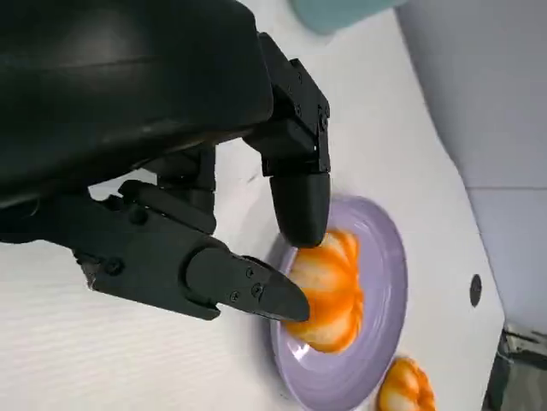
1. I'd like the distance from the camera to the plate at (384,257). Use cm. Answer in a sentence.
The plate at (384,257) has a depth from the camera of 37.9 cm.
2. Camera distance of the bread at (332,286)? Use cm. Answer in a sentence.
The z-distance from the camera to the bread at (332,286) is 26.3 cm.
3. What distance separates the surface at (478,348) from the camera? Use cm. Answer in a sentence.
In camera coordinates, the surface at (478,348) has a depth of 60.7 cm.
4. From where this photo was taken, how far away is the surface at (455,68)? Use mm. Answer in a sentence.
The surface at (455,68) has a depth from the camera of 479 mm.
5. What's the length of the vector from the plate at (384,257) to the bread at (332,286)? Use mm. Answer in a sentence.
A straight line from the plate at (384,257) to the bread at (332,286) would be 139 mm long.
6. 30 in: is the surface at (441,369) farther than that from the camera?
no
